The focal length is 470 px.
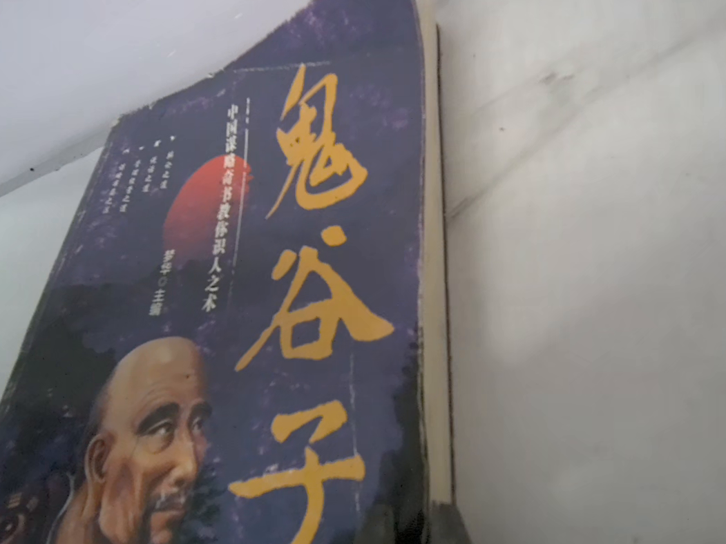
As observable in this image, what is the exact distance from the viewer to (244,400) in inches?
4.95

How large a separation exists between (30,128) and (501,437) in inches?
13.74

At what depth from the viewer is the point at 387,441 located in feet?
0.33

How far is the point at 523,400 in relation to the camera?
103 millimetres

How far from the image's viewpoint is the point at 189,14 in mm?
225

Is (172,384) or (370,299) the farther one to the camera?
(172,384)

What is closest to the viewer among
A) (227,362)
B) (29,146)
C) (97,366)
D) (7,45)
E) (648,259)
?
(648,259)

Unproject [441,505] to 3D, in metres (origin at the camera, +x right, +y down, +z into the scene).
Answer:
(0.015, 0.042, 0.089)

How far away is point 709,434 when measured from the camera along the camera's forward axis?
0.08 metres

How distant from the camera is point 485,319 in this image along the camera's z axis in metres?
0.11

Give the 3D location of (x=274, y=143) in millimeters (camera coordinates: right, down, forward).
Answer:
(-27, -39, 153)

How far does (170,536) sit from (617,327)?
12.0 centimetres

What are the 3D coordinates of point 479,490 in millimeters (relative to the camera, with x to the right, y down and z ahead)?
(27, 46, 104)

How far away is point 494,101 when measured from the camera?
0.415 ft

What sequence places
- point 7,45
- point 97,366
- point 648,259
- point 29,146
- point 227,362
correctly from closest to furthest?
point 648,259 < point 227,362 < point 97,366 < point 7,45 < point 29,146

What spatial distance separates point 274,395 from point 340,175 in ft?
0.19

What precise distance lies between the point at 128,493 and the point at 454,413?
0.09m

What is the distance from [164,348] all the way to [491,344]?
0.321ft

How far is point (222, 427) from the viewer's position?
5.02 inches

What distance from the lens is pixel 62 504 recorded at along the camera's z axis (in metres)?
0.14

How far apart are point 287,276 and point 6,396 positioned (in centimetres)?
11.3

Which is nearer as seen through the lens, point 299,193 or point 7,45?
point 299,193
